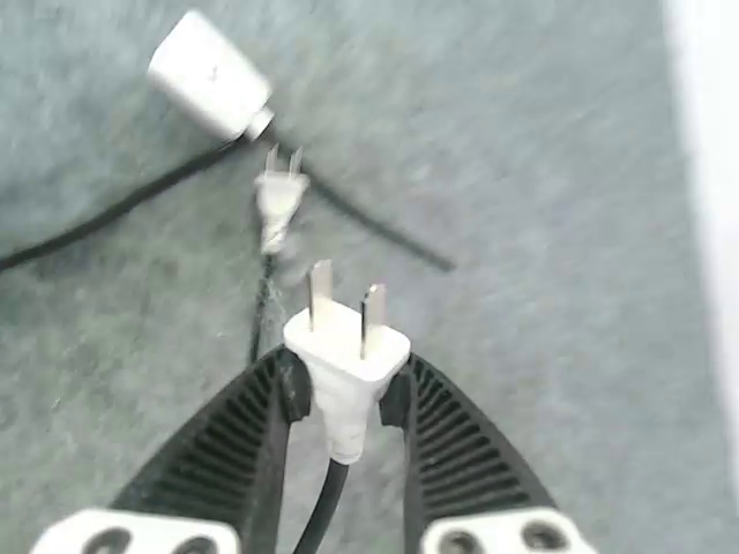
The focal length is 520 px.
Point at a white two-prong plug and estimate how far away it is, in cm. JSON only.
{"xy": [348, 353], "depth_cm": 12.3}
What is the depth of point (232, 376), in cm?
27.2
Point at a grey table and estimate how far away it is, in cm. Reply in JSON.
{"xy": [554, 174], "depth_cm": 36.0}
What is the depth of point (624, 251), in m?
0.387
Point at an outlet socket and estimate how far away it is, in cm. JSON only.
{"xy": [209, 70], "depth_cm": 24.8}
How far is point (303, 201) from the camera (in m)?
0.287
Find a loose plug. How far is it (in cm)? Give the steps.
Location: (278, 200)
Edges: (256, 190), (297, 208)
Span in pixels = √((297 − 256)² + (208 − 190)²) = 45 px
Physical span ≈ 2.4 cm
Distance from the camera = focal length × physical span ÷ span in pixels = 520 × 2.4 ÷ 45 = 27.7 cm
